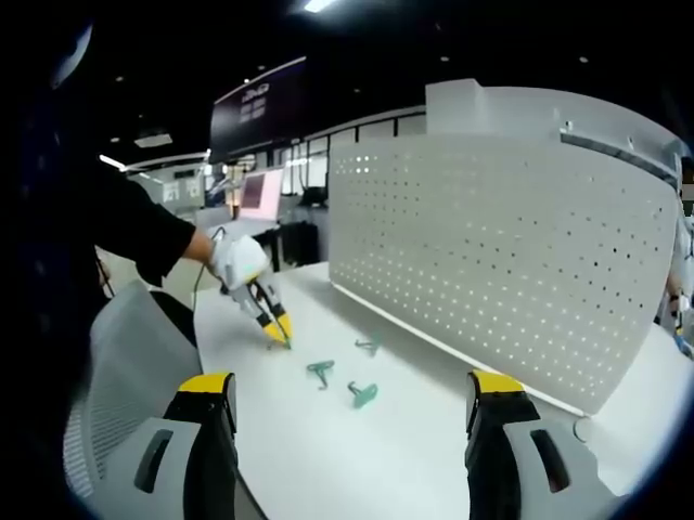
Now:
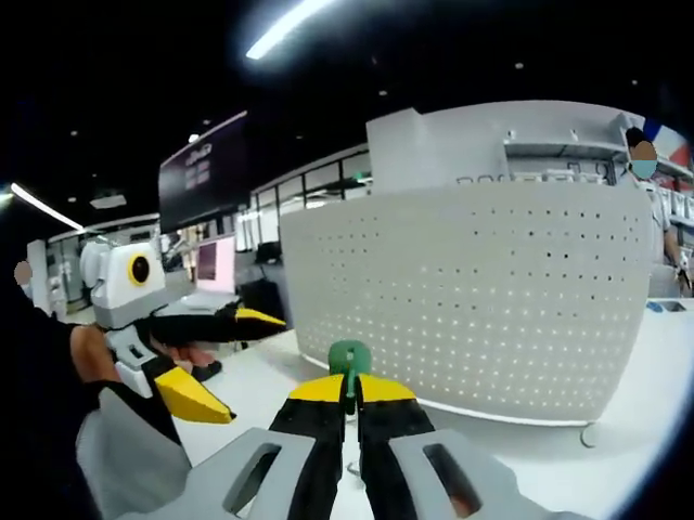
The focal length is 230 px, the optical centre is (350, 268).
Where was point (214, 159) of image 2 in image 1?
[270, 98]
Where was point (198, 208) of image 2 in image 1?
[251, 140]
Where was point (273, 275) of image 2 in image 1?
[315, 218]
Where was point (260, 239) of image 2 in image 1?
[307, 184]
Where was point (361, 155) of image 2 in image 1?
[418, 116]
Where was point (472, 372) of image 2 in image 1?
[485, 318]
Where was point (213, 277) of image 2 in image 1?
[257, 206]
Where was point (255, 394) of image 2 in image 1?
hidden
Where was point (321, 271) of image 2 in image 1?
[362, 201]
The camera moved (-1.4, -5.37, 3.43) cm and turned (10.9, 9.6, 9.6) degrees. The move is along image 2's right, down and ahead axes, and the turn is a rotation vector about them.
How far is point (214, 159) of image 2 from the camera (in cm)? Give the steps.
Same point in image 1: (270, 98)
Lens distortion: too large to triangulate
Estimated depth: about 62.6 cm
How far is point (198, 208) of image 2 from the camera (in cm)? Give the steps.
Same point in image 1: (251, 140)
Lens distortion: too large to triangulate
Estimated depth: about 67.6 cm
